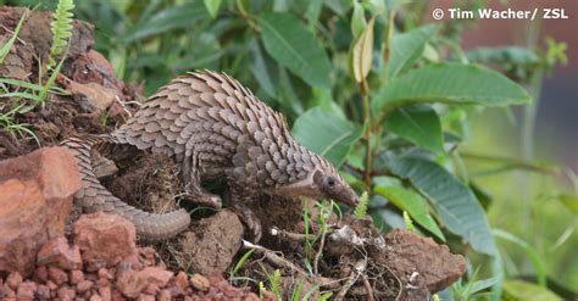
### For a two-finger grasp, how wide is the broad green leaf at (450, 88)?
8 cm

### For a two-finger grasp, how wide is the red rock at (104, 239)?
8 cm

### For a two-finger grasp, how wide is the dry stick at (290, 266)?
1 cm

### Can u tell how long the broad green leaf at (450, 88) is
28 cm

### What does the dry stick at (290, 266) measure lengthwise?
15 cm

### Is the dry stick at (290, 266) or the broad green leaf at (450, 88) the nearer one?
The dry stick

